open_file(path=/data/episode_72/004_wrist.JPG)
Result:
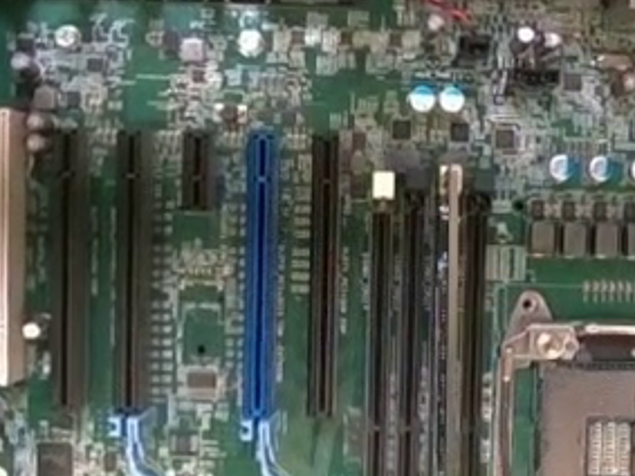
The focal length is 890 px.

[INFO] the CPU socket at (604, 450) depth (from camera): 11.1 inches
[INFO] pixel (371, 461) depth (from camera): 11.1 inches
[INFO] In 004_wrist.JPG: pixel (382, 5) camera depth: 11.4 inches
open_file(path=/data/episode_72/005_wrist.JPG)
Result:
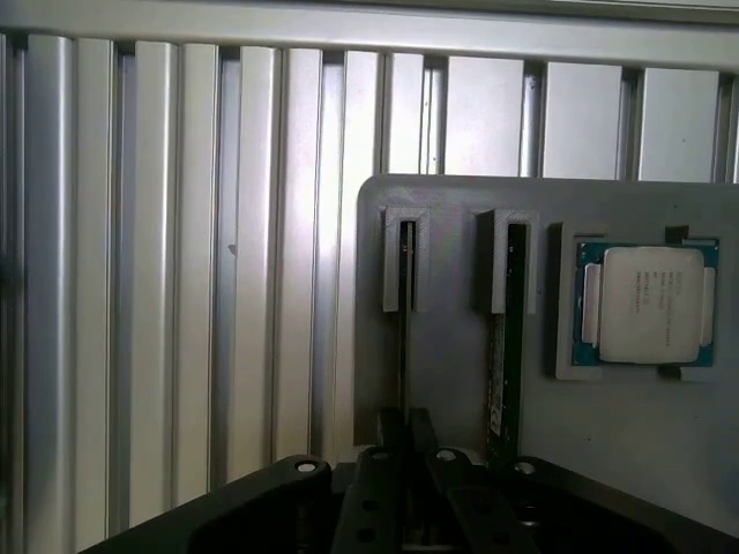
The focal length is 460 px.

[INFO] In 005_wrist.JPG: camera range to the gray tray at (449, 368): 6.9 inches
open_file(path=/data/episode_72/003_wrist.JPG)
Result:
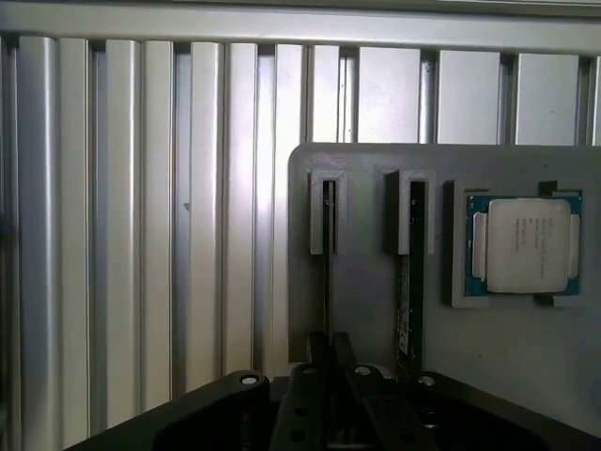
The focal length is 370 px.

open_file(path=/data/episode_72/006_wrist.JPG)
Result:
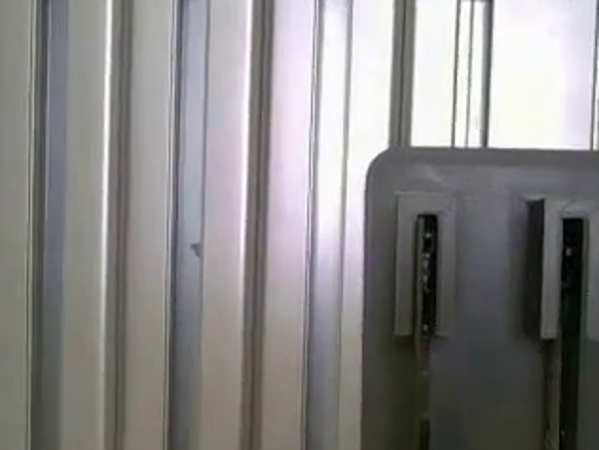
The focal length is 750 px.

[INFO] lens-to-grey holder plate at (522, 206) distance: 7.9 inches
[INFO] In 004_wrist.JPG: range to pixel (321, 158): 10.9 inches
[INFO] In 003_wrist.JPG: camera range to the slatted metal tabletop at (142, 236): 7.1 inches
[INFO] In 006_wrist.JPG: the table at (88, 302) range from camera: 8.9 inches
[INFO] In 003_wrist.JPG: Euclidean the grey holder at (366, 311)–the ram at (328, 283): 1.0 inches
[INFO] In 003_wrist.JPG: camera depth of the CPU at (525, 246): 6.4 inches
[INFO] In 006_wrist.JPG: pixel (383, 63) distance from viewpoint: 8.5 inches
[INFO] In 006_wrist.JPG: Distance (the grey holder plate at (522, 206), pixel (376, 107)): 2.0 inches
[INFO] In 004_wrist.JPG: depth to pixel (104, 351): 11.4 inches
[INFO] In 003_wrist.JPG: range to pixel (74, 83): 6.9 inches
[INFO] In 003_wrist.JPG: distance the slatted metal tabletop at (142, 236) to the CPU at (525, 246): 7.0 inches
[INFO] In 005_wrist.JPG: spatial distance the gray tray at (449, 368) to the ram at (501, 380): 0.9 inches
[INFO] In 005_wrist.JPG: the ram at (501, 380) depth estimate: 6.3 inches
